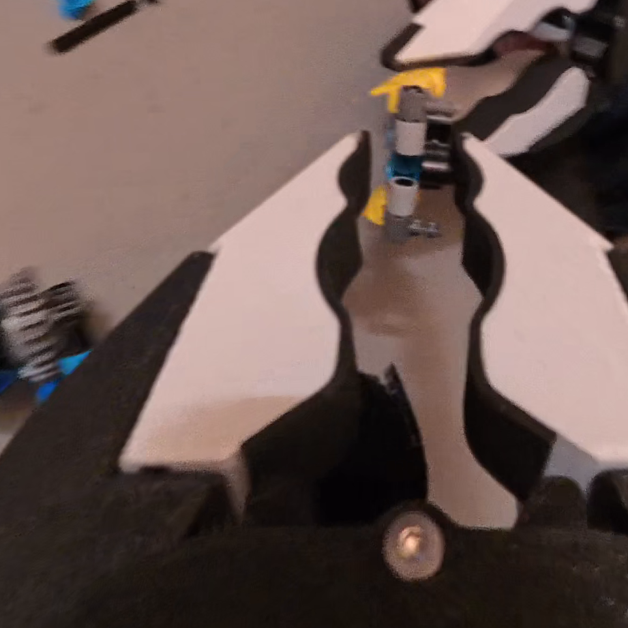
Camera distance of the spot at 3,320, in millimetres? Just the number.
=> 143
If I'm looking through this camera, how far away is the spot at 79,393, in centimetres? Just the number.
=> 8.1
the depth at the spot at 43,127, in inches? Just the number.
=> 7.8
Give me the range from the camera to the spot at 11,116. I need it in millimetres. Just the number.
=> 195
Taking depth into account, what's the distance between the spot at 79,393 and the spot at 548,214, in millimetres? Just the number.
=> 78
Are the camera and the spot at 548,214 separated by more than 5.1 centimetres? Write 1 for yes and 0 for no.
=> 1
